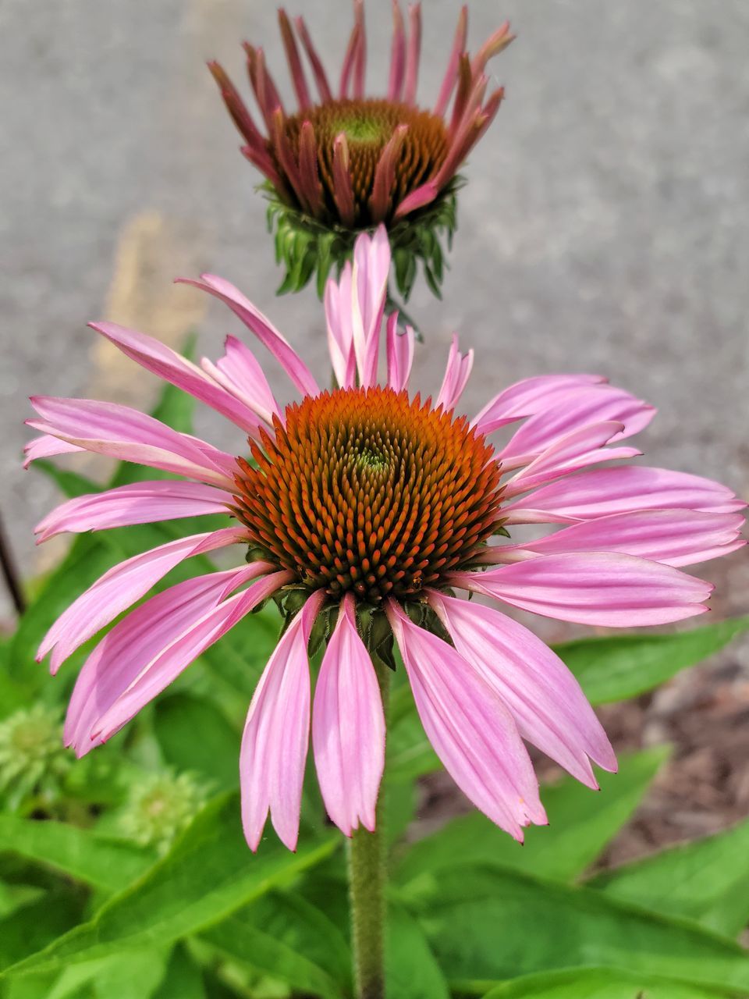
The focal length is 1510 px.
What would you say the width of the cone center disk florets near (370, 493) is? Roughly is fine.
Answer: 4 centimetres
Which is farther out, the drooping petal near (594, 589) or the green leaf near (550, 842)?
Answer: the green leaf
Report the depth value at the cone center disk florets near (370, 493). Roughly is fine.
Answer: 21 centimetres
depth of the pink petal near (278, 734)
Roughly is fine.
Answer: 19 centimetres
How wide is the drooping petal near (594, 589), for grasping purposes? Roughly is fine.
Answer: 1 centimetre
